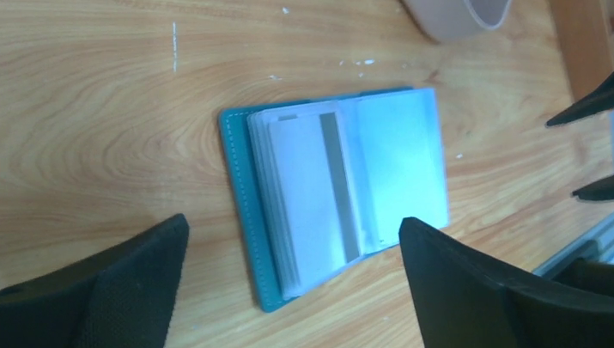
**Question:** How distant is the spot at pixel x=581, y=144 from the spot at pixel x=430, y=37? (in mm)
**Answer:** 380

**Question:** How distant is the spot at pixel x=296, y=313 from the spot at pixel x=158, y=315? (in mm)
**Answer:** 103

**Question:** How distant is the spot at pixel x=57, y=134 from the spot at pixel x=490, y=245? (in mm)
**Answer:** 349

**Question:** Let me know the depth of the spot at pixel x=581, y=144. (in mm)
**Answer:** 525

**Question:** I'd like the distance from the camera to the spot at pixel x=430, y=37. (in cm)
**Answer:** 28.8

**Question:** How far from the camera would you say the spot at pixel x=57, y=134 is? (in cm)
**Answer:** 13.7

